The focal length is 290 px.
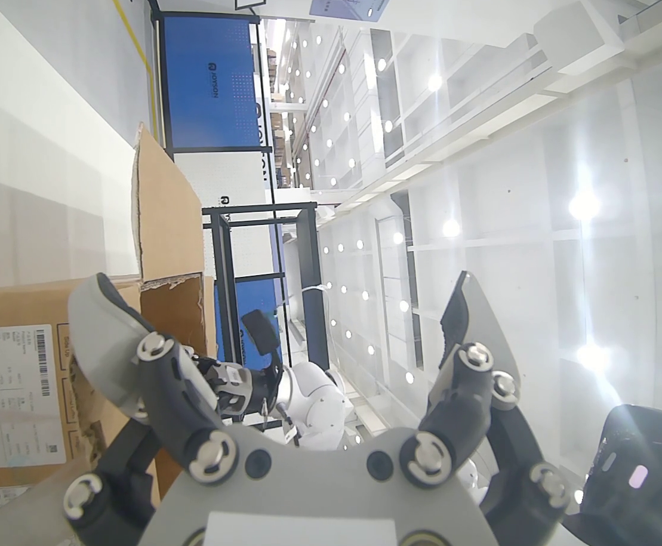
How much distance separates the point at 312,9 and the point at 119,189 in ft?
11.91

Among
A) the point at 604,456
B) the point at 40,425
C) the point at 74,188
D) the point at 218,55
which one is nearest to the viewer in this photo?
the point at 40,425

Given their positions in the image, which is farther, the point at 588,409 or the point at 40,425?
the point at 588,409

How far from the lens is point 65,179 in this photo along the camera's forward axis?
13.85 inches

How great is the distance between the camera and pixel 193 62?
2.87m

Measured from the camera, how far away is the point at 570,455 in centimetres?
238.9

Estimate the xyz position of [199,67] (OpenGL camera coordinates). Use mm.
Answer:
(-1427, 2234, -2893)

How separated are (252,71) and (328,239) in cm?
404.0

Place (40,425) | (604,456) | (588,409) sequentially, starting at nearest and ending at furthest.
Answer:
(40,425)
(604,456)
(588,409)

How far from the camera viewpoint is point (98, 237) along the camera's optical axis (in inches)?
17.17

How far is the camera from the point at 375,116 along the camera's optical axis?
181.56 inches

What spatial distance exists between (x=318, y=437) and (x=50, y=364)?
366 mm

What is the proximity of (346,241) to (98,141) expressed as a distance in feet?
19.63

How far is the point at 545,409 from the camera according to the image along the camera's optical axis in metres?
2.62

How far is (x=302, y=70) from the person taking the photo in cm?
482.1

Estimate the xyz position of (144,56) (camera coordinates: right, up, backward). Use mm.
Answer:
(-1772, 2064, -2461)

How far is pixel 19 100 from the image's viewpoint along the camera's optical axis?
0.26 metres

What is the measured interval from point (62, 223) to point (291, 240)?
3449 millimetres

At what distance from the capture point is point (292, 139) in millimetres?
5382

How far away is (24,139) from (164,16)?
390.0cm

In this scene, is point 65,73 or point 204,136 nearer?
point 65,73

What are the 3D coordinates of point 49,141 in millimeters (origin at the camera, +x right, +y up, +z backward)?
(-353, 164, -318)
